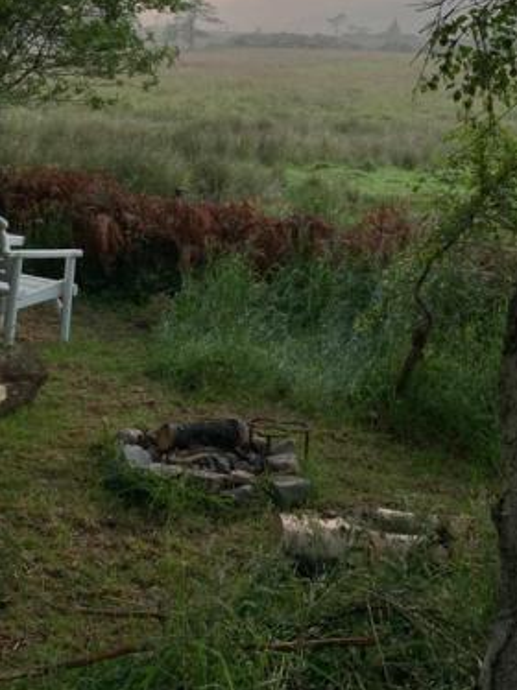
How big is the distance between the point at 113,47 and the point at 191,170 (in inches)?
190

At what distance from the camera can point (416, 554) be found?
153 inches

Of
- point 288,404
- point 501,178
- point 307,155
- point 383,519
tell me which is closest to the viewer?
point 383,519

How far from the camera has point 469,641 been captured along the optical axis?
320 cm

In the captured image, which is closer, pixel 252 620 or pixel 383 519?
pixel 252 620

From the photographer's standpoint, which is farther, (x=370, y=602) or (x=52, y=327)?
(x=52, y=327)

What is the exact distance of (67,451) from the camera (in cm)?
566

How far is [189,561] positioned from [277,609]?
1.03 m

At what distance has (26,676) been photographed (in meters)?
3.43

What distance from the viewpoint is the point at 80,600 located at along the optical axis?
409 cm

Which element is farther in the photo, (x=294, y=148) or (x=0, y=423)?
(x=294, y=148)

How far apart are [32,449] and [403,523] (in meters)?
2.20

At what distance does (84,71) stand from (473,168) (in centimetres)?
554

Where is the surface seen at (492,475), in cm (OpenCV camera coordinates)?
(137, 73, 608)

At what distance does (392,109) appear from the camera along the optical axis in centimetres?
3432

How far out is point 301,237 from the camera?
30.9ft

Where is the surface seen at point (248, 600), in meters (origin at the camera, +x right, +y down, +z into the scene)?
(-0.05, 0.87, 3.59)

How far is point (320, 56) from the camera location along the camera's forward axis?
72513 millimetres

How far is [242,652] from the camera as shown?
10.4 ft

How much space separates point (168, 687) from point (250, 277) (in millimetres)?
6076

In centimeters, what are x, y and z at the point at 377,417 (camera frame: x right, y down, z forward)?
(79, 46, 678)

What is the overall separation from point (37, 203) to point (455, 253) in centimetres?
478

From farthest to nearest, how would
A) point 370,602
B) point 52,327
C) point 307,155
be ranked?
point 307,155
point 52,327
point 370,602
